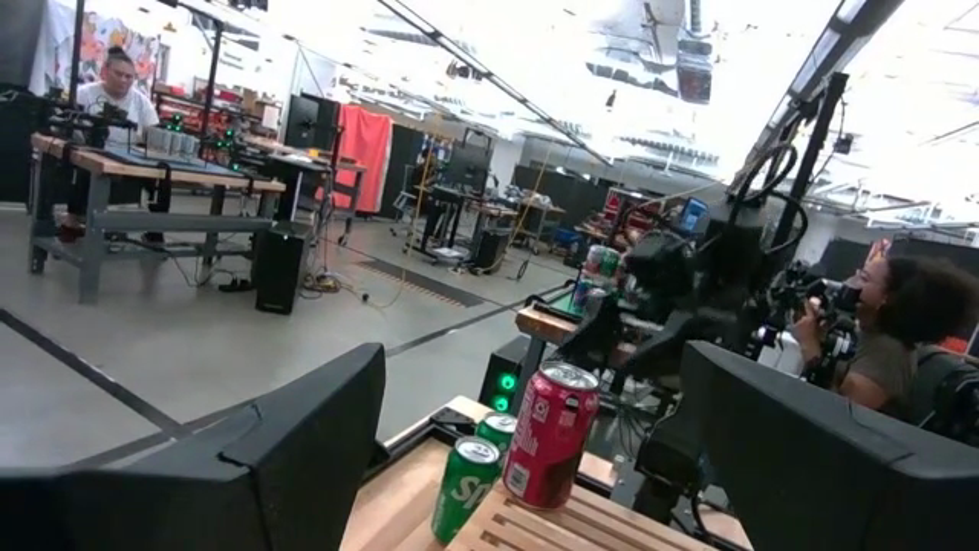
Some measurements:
Estimate the camera's range to the red can at pixel (x=559, y=406). A rough figure will do. Say it as you would aloud.
forty-two centimetres
How far do I need to slide sideways to line up with the red can at pixel (x=559, y=406)? A rough figure will do. Say it as you would aloud.
five centimetres to the right
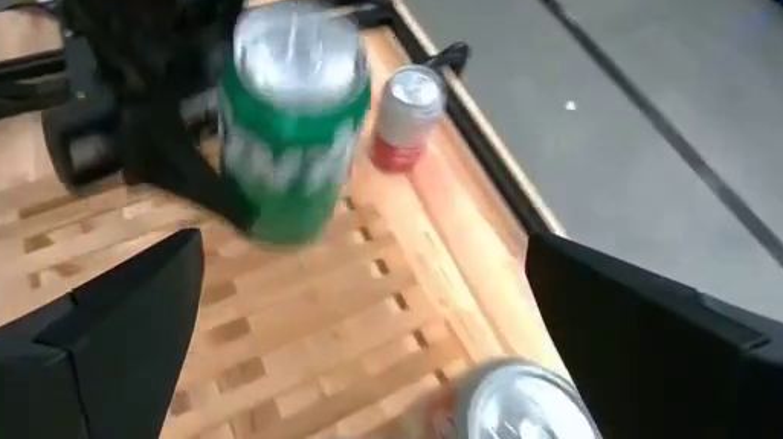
Estimate the camera's range to the green can at pixel (x=293, y=96). A rough figure will do. Say it as you would aloud.
nineteen centimetres
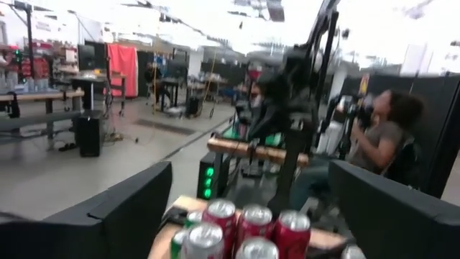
Estimate the camera's range to the red can at pixel (x=292, y=231). A rough figure will do. Say it as you would aloud.
forty centimetres
